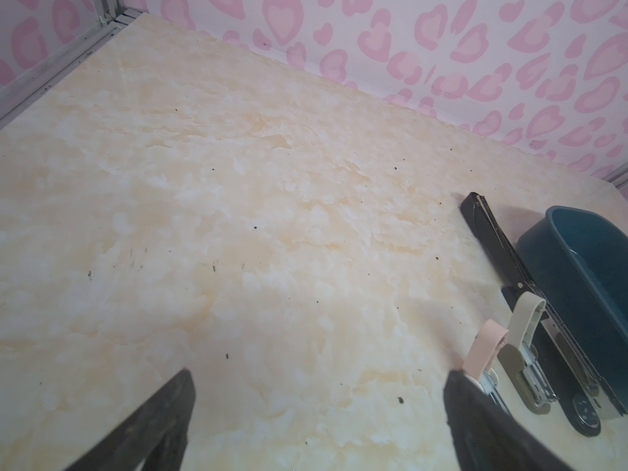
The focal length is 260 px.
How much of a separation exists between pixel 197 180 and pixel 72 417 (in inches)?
8.35

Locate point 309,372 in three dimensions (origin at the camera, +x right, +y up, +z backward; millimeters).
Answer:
(-4, -110, -226)

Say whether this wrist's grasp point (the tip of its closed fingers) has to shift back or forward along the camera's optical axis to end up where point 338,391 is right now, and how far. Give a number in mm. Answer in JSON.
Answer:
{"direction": "forward", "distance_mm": 130}

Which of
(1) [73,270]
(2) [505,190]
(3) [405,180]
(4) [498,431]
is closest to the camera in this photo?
(4) [498,431]

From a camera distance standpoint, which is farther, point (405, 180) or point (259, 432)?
point (405, 180)

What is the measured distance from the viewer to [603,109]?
569 millimetres

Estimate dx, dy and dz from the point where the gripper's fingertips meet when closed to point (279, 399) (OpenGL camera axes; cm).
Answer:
(-2.8, -7.1, -11.5)

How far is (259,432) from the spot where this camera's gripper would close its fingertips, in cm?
13.8

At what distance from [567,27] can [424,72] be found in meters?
0.24

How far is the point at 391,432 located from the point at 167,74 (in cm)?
49.1

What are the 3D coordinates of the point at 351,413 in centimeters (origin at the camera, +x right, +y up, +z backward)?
(3.1, -13.8, -21.8)

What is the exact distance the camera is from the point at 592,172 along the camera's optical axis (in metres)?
0.69

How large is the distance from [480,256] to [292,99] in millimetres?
369

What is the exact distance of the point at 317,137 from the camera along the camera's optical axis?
0.41 metres

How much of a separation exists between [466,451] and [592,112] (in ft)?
2.68

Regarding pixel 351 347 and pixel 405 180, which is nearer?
pixel 351 347

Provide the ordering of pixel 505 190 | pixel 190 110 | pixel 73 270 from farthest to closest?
pixel 505 190 > pixel 190 110 > pixel 73 270

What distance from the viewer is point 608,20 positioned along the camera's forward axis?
457 millimetres

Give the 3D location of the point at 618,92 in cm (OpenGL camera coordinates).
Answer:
(63.4, 27.9, -54.2)

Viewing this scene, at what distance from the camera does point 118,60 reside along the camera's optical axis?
0.37m

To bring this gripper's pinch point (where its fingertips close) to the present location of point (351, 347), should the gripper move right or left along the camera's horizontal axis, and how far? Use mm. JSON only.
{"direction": "right", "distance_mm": 35}

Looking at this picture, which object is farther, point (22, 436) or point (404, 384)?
point (404, 384)

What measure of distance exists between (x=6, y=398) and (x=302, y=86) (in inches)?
19.49

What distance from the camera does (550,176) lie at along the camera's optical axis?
22.84 inches

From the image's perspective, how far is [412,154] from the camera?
460 mm

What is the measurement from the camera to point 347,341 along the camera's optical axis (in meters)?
0.25

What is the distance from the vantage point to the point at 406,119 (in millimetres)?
526
